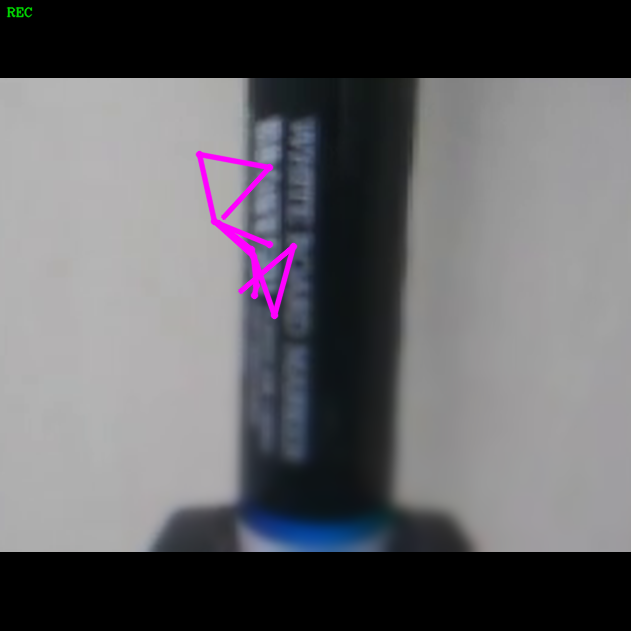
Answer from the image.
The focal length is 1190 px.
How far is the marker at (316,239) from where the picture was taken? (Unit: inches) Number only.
4
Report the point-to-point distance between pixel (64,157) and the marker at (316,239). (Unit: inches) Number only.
4
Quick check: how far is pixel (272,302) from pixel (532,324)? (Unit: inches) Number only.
2
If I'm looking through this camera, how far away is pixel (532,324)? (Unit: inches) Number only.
5
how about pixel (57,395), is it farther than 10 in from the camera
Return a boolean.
False
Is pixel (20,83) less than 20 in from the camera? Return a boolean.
True
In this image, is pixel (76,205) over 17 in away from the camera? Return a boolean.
False
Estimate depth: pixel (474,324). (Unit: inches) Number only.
6
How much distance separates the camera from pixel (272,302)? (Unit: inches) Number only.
4
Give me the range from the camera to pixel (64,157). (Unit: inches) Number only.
7
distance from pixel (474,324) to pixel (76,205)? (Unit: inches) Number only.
3
